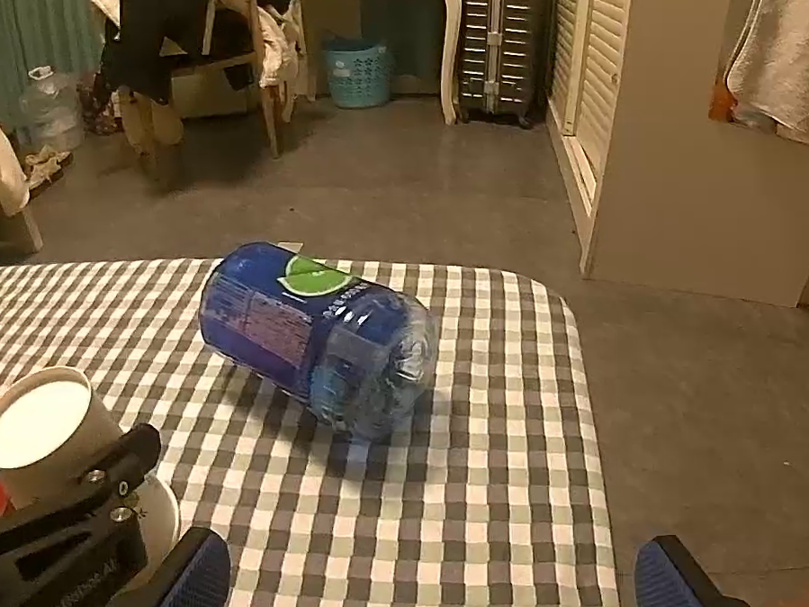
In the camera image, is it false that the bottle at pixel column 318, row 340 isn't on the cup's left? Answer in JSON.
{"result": "no"}
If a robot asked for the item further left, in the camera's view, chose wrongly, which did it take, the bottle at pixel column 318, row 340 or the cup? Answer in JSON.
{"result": "the bottle"}
